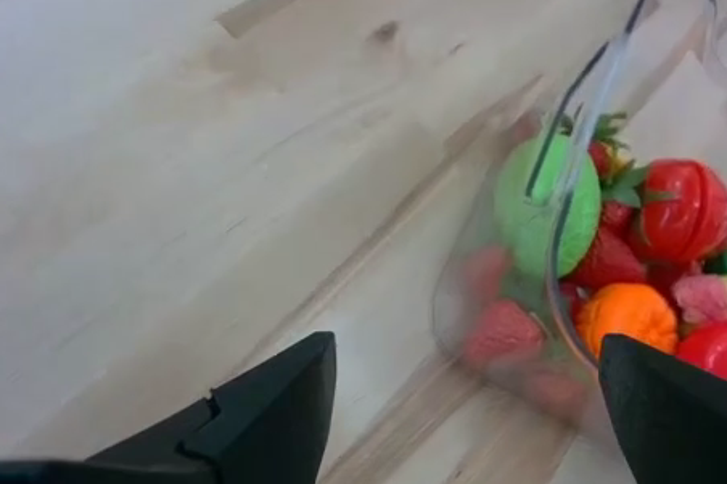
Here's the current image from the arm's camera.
**Question:** Would the gripper have to move left or right to meet the strawberry at (505,336)?
**Answer:** right

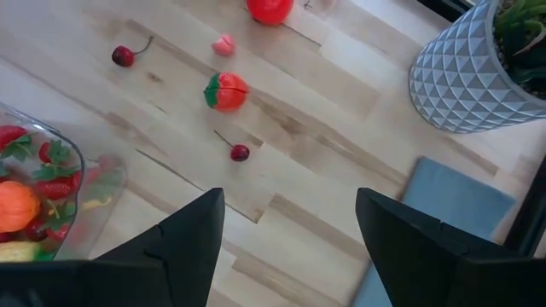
**Question:** Would the gripper have to move left or right to meet the small red cherry at (240,153)?
**Answer:** left

